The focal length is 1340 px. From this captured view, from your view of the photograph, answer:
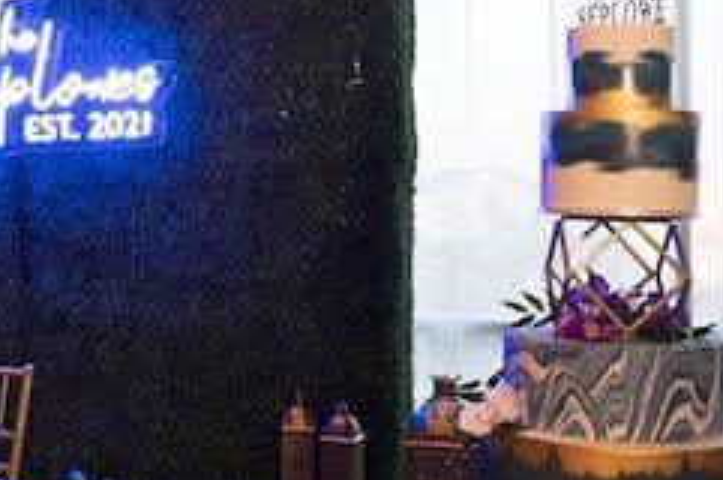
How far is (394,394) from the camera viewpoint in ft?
16.9

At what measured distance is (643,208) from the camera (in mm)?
2221

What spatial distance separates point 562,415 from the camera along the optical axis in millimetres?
2191

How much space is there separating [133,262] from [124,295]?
141 mm

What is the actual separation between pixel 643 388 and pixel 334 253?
3.07m

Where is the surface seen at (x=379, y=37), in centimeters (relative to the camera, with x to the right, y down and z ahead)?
(6, -77, 514)

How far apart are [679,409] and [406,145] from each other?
10.3 feet

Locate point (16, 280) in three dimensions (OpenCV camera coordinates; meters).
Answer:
(-1.44, 0.17, 5.51)

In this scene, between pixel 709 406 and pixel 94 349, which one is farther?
pixel 94 349

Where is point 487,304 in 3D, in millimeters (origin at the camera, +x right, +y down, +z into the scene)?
(682, 353, 7656)

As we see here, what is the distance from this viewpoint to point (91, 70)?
17.8ft

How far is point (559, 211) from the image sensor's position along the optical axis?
227 cm

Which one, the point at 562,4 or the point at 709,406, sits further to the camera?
the point at 562,4

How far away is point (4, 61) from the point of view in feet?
18.0

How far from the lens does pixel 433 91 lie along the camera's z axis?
299 inches

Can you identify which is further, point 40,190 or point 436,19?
point 436,19

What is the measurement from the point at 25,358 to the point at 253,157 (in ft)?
4.25

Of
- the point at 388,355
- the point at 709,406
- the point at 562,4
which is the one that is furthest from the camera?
the point at 562,4

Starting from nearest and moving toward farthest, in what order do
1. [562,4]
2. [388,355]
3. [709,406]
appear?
1. [709,406]
2. [388,355]
3. [562,4]

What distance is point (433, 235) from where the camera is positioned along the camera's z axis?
7644 mm

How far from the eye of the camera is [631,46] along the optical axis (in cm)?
226

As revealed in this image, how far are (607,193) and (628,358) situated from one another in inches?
10.4

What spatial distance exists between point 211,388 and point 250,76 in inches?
49.0
